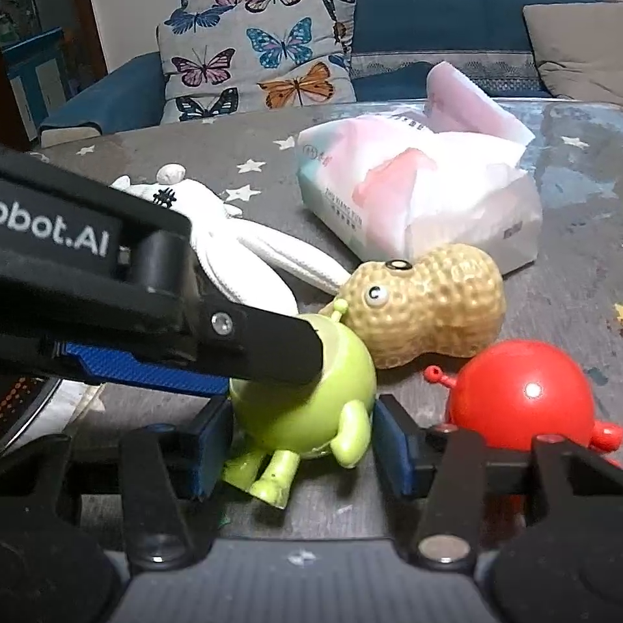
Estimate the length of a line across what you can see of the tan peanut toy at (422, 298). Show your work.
Actual size ~ 3.5 cm
Edges: (415, 262), (434, 352)
Size in the image = sqrt((434 - 415)**2 + (352 - 262)**2) = 92 px
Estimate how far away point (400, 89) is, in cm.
147.4
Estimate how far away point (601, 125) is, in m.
0.391
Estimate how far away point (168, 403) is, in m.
0.199
